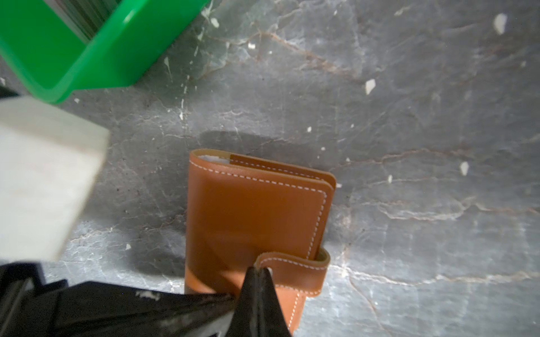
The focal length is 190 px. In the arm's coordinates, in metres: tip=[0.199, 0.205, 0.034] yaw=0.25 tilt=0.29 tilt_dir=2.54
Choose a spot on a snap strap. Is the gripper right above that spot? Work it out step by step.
Snap strap: pixel (294, 274)
Going straight down, the gripper lands at: (259, 265)
Gap right in the picture ≈ 0.019 m
Gap up in the picture ≈ -0.001 m
Picture right, in the arm's axes = (cos(yaw), sin(yaw)) = (cos(0.25), sin(0.25)) = (0.969, 0.247)
Picture up, in the arm's axes = (-sin(yaw), cos(yaw)) = (-0.247, 0.969)
Move = gap right * picture right + gap up * picture up = 0.019 * (0.969, 0.247) + (-0.001) * (-0.247, 0.969) = (0.019, 0.004) m
New position = tip + move = (0.199, 0.205) + (0.019, 0.004) = (0.218, 0.209) m
Distance to move = sqrt(0.019^2 + 0.004^2) = 0.019 m
Lined up (within 0.02 m)? 0.019 < 0.02, so yes
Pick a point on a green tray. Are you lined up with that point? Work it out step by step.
Green tray: pixel (87, 58)
Going straight down, the gripper lands at: (259, 265)
Gap right in the picture ≈ -0.056 m
Gap up in the picture ≈ 0.091 m
Picture right, in the arm's axes = (cos(yaw), sin(yaw)) = (cos(0.25), sin(0.25)) = (0.969, 0.247)
Picture up, in the arm's axes = (-sin(yaw), cos(yaw)) = (-0.247, 0.969)
Move = gap right * picture right + gap up * picture up = -0.056 * (0.969, 0.247) + 0.091 * (-0.247, 0.969) = (-0.077, 0.074) m
New position = tip + move = (0.199, 0.205) + (-0.077, 0.074) = (0.122, 0.279) m
Distance to move = sqrt((-0.077)^2 + 0.074^2) = 0.107 m
Lined up (within 0.02 m)? 0.107 >= 0.02, so no
